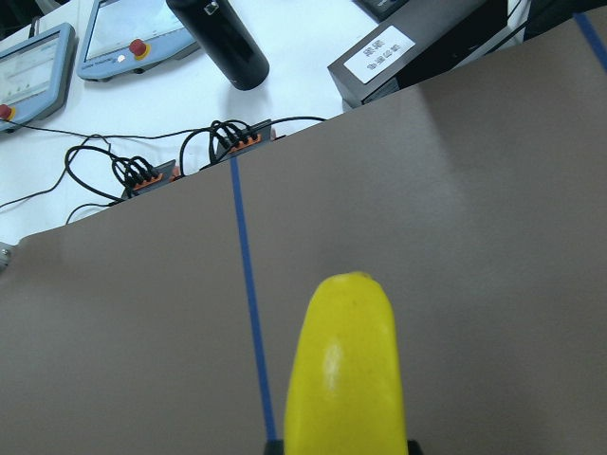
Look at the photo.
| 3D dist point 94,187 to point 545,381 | 73 centimeters. |
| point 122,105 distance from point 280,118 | 35 centimeters. |
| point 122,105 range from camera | 82 centimeters. |
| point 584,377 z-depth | 34 centimeters. |
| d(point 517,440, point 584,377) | 7 centimeters. |
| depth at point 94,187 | 77 centimeters. |
